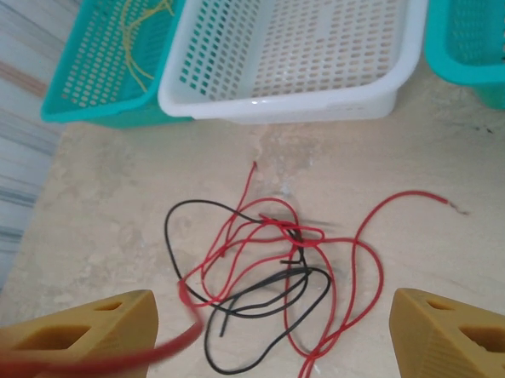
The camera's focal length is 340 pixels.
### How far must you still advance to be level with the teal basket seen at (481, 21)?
about 266 mm

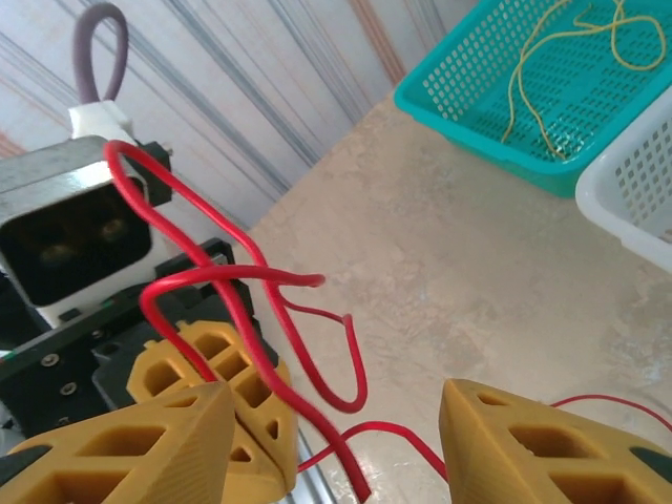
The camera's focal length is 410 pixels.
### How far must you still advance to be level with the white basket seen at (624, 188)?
about 275 mm

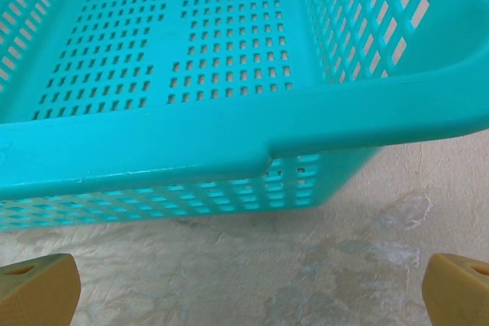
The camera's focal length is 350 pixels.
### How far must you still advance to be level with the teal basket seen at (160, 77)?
about 151 mm

